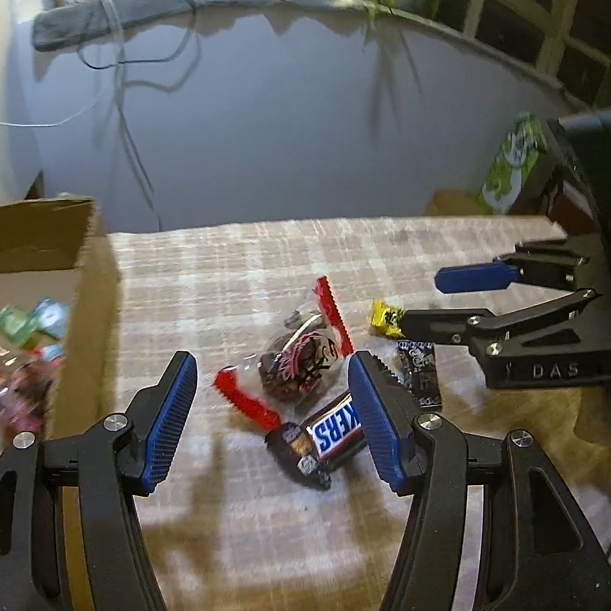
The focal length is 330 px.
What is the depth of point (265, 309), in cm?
21.9
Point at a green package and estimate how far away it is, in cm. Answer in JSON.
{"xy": [515, 169], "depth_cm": 66.9}
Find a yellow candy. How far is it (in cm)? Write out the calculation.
Location: (386, 316)
Edges: (387, 303), (387, 337)
Size in pixels = 337 - 303 = 34 px
True size ≈ 2.3 cm
Depth = focal length × true size / size in pixels = 330 × 2.3 / 34 = 22.3 cm
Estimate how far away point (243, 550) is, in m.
0.118
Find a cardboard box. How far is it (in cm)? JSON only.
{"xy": [12, 239], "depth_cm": 19.1}
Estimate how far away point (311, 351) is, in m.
0.163
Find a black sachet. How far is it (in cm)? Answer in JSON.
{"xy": [419, 372], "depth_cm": 18.4}
